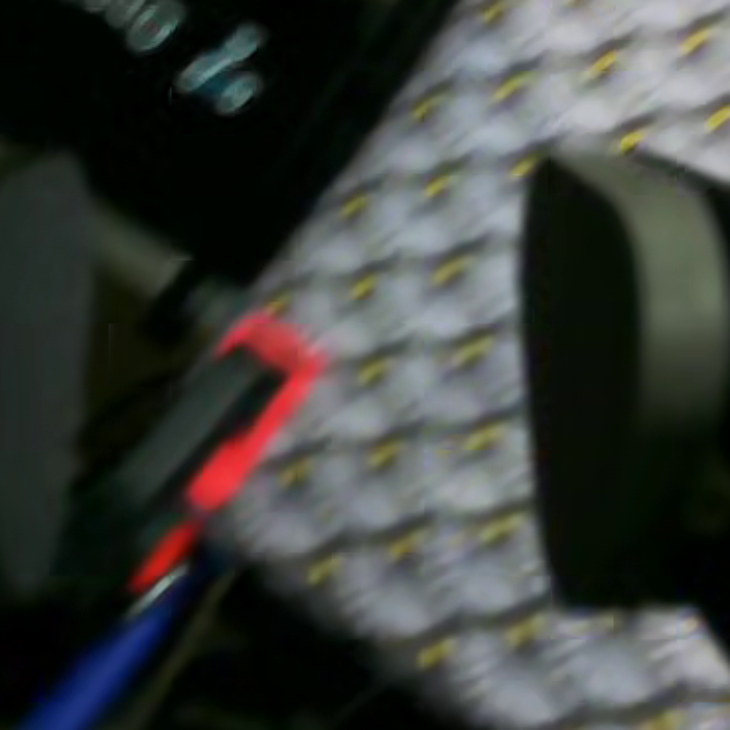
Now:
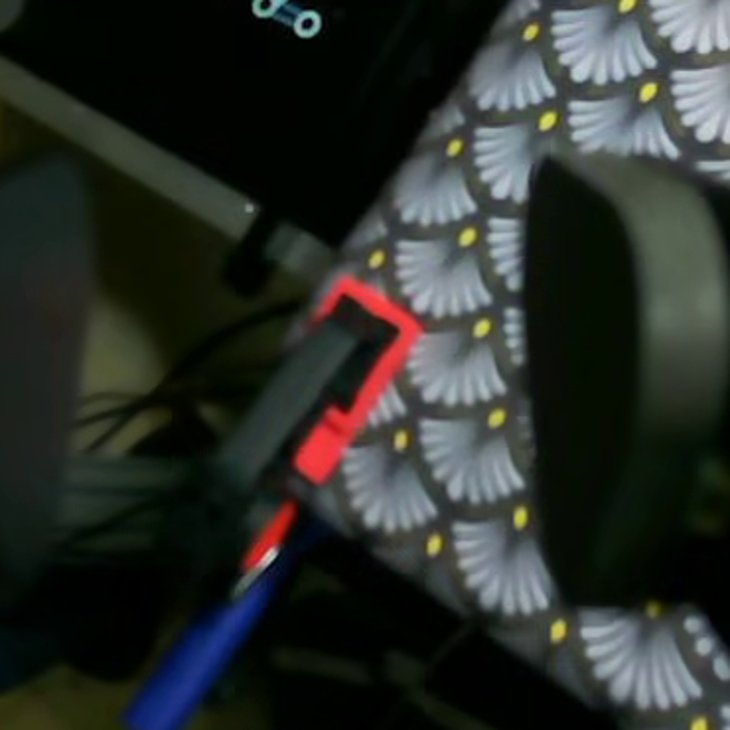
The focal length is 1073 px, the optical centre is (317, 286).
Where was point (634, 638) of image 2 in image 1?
[499, 662]
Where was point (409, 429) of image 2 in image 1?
[297, 464]
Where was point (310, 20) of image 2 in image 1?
[233, 96]
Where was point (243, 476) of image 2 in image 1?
[137, 498]
